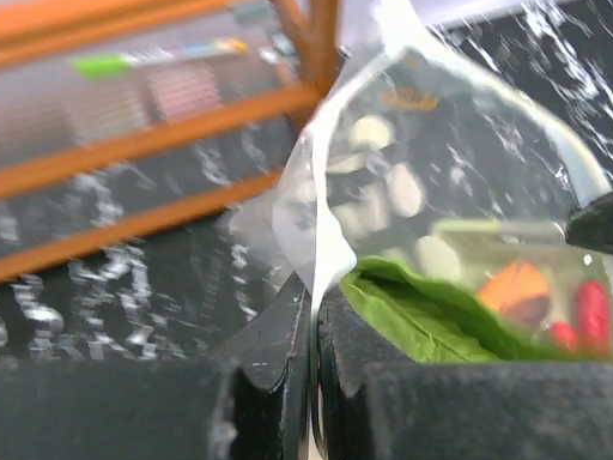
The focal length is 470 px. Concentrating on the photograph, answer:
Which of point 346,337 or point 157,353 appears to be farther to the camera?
point 157,353

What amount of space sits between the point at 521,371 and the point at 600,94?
2.213 ft

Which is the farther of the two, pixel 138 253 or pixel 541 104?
pixel 541 104

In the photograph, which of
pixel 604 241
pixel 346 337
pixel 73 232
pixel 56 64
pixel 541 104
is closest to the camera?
pixel 346 337

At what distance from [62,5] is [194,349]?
0.324 m

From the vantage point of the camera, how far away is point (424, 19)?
2.002 ft

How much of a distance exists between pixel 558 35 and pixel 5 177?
2.154ft

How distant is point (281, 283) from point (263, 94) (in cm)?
19.7

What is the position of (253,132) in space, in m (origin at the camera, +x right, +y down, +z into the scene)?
(-0.062, -0.115, 0.553)

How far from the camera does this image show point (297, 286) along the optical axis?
4.84 inches

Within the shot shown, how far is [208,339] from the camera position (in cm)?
47.0

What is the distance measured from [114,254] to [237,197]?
14.3cm

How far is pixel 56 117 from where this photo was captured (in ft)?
1.253

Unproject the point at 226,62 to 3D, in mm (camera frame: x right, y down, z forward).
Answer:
(-68, -142, 398)

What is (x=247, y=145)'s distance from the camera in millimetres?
546

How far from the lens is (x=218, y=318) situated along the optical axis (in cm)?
47.7

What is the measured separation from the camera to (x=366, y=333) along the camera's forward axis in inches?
3.58

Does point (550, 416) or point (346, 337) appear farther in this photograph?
point (346, 337)

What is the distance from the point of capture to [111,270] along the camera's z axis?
49.4cm

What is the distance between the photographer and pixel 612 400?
0.101 ft

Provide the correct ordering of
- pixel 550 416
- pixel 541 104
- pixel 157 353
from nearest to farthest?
pixel 550 416 < pixel 157 353 < pixel 541 104

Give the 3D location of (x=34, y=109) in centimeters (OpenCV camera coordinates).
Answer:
(-22.3, -9.9, 38.5)

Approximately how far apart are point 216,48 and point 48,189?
0.270m
